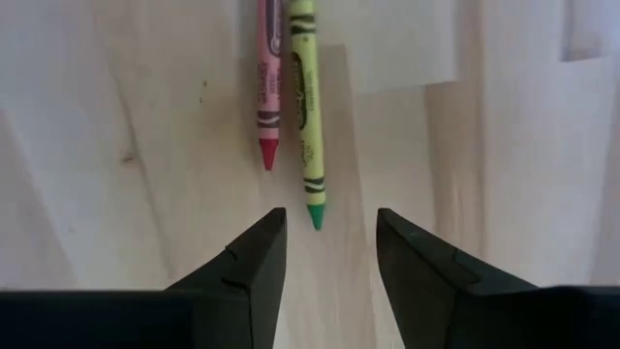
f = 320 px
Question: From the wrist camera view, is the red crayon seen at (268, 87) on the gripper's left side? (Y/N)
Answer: Y

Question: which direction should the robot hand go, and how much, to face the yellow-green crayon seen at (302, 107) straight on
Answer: left by 1.3cm, then up by 3.7cm

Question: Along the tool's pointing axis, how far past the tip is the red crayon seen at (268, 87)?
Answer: about 2.6cm

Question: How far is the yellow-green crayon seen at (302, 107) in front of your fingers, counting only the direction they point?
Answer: about 2.6cm

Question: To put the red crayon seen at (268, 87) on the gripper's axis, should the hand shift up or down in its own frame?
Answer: up

